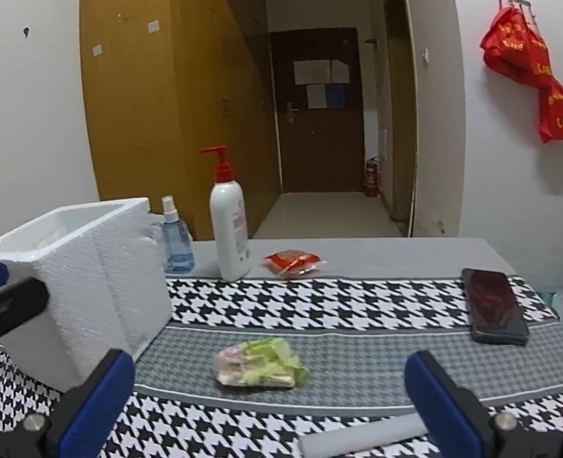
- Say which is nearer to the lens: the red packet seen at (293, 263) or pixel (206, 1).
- Pretty sure it's the red packet seen at (293, 263).
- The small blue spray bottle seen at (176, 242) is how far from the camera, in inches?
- Maybe 20.3 inches.
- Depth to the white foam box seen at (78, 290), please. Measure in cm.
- Approximately 23.9 centimeters.
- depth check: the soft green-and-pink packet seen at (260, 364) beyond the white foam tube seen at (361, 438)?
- yes
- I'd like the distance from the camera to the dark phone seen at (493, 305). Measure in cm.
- I'd say 34.3 centimeters.
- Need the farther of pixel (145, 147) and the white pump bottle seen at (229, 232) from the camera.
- The farther one is pixel (145, 147).
